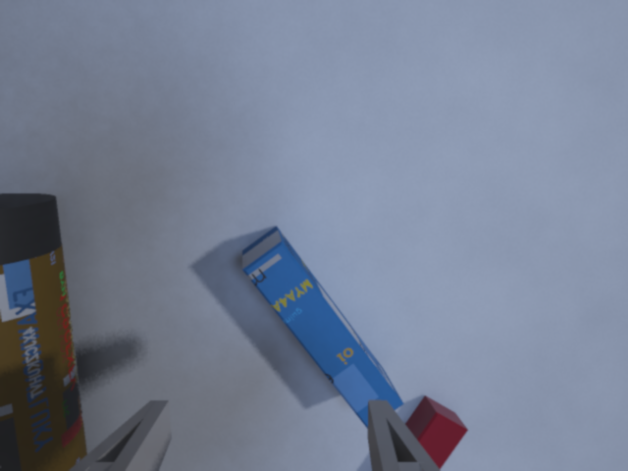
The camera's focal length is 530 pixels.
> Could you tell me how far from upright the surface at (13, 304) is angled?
approx. 47°
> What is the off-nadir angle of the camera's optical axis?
approx. 13°
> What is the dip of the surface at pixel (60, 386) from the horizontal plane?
approx. 72°
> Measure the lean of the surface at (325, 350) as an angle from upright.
approx. 90°
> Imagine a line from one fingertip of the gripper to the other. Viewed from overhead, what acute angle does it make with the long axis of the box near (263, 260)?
approx. 55°
